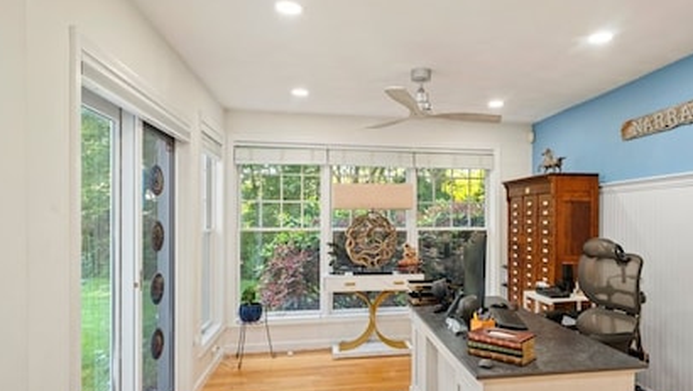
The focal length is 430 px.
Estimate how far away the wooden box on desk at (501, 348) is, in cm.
189.6
